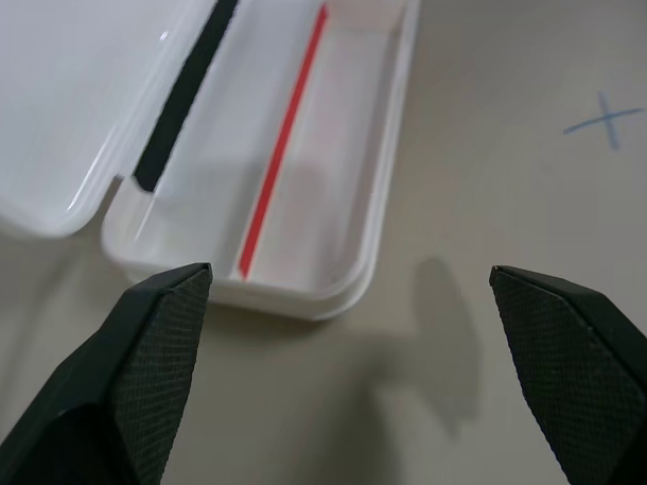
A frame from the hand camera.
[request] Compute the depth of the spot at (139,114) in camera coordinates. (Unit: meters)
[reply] About 0.164 m.
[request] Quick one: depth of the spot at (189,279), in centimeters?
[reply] 8.8 cm from the camera.
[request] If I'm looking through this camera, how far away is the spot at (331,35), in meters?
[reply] About 0.197 m.
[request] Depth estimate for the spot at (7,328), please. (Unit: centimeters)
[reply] The camera is 14.6 cm from the spot at (7,328).
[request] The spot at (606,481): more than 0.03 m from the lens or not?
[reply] Yep
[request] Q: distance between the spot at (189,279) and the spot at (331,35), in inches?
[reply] Estimated: 6.1 in.
